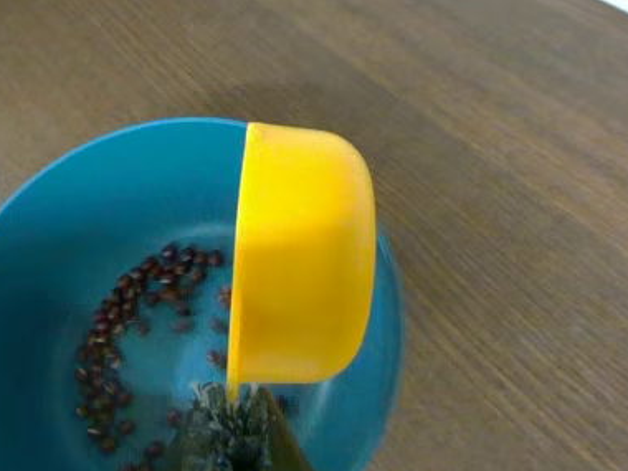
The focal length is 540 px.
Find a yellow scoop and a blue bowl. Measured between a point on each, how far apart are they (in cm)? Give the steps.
Yellow scoop: pixel (303, 280), depth: about 9.3 cm
Blue bowl: pixel (141, 190), depth: about 24.7 cm
Difference across the image: about 6.1 cm
Depth difference = 24.7 - 9.3 = 15.4 cm
Distance = sqrt(difference across the image^2 + depth difference^2) = sqrt(6.1^2 + 15.4^2) = 16.6 cm
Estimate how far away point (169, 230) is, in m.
0.26
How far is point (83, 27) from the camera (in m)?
0.42
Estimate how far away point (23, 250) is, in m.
0.23
